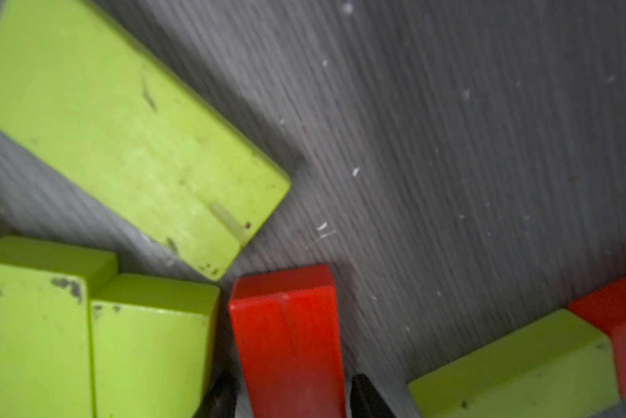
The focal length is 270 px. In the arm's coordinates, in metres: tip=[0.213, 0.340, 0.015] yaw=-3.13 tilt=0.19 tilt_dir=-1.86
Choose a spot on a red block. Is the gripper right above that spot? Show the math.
Red block: pixel (288, 345)
Going straight down, the gripper lands at: (298, 387)
Error right in the image ≈ -0.004 m
Error up in the image ≈ 0.027 m
Image right, in the arm's axes = (cos(yaw), sin(yaw)) = (cos(-3.13), sin(-3.13)) = (-1.000, -0.012)
Image up, in the arm's axes = (-sin(yaw), cos(yaw)) = (0.012, -1.000)
Move = error right * image right + error up * image up = -0.004 * (-1.000, -0.012) + 0.027 * (0.012, -1.000) = (0.004, -0.027) m
Target = tip + move = (0.213, 0.340) + (0.004, -0.027) = (0.217, 0.313) m
Distance to move = sqrt(0.004^2 + (-0.027)^2) = 0.027 m
Lined up (within 0.02 m)? 0.027 >= 0.02, so no
